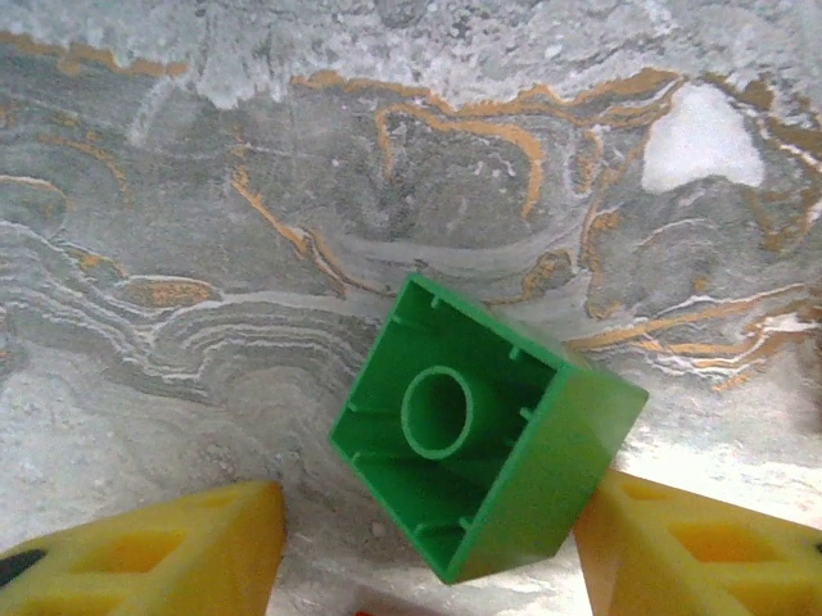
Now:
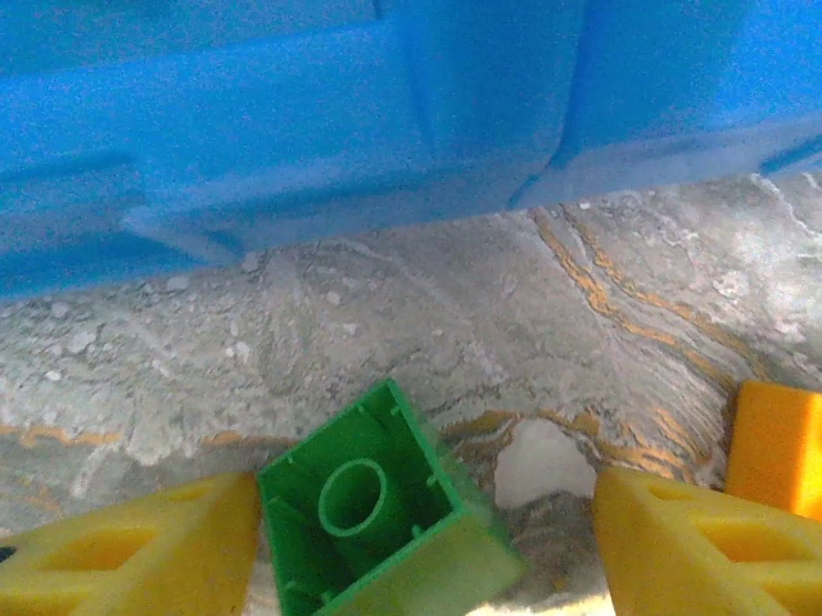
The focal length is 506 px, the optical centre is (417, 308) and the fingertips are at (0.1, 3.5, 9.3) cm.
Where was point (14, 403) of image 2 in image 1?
[46, 13]
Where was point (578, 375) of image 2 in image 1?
[758, 32]
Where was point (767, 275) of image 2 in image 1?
out of view
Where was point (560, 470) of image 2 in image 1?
[720, 151]
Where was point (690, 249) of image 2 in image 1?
out of view
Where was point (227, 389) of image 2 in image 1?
[329, 14]
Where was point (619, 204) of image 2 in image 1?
out of view
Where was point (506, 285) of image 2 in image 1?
out of view
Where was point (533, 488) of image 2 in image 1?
[687, 171]
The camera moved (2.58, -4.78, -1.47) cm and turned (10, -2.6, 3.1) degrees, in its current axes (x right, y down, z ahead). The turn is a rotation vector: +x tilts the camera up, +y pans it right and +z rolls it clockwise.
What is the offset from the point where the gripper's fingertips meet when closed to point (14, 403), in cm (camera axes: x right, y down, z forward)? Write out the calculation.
Match in image 1: (46, 13)
Lens distortion: small
Without the rotation = (46, 13) rotated by (-10, 2.6, -3.1) degrees = (95, 145)
Parallax in y = 145 - 403 = -258 px
Pixels from centre = 145 - 308 = -163 px
Depth = (focal length * move down - pixels from centre * move ahead) / parallax = (506 * (-4.78) - (-163) * (-1.47)) / (-258) = (-2418.68 - 239.61) / (-258) = -2658.29 / (-258) = 10.3 cm
Right of the camera = (x - centre x) * depth / focal length = (14 - 417) * 10.3 / 506 = -8.2 cm
Down from the camera = (y - centre y) * depth / focal length = (403 - 308) * 10.3 / 506 = 1.9 cm
Offset = (right, down, depth) - fingertips = (-8.2, 1.9, 10.3) - (0.1, 3.5, 9.3) = (-8.3, -1.6, 1.0) cm
Is that point where the fingertips would close? no
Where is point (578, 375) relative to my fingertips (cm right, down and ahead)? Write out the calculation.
Match in image 1: (758, 32)
Lens distortion: small
Without the rotation = (758, 32) rotated by (-10, 2.6, -3.1) degrees = (751, 114)
Parallax in y = 114 - 375 = -261 px
Pixels from centre = 114 - 308 = -194 px
Depth = (focal length * move down - pixels from centre * move ahead) / parallax = (506 * (-4.78) - (-194) * (-1.47)) / (-261) = (-2418.68 - 285.18) / (-261) = -2703.86 / (-261) = 10.4 cm
Right of the camera = (x - centre x) * depth / focal length = (578 - 417) * 10.4 / 506 = 3.3 cm
Down from the camera = (y - centre y) * depth / focal length = (375 - 308) * 10.4 / 506 = 1.4 cm
Offset = (right, down, depth) - fingertips = (3.3, 1.4, 10.4) - (0.1, 3.5, 9.3) = (3.2, -2.1, 1.1) cm
Is that point where the fingertips would close? no
